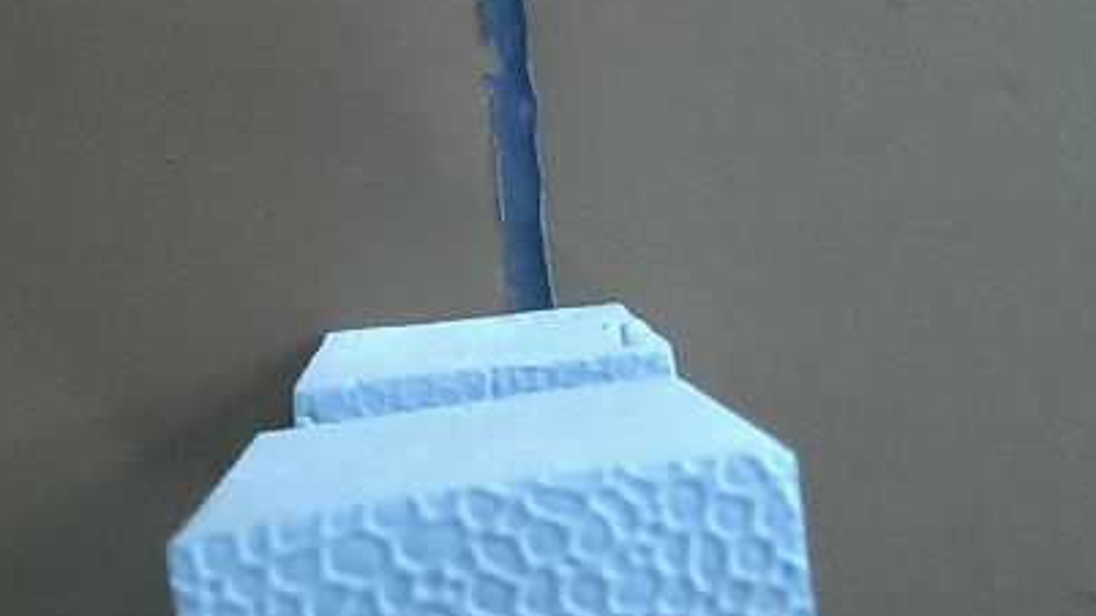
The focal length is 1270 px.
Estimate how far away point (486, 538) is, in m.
0.14
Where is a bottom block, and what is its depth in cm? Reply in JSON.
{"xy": [486, 366], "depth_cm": 19.5}
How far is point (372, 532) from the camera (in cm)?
13.6
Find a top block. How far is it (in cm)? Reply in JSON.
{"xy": [508, 598], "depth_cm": 13.7}
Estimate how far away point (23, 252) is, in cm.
25.6
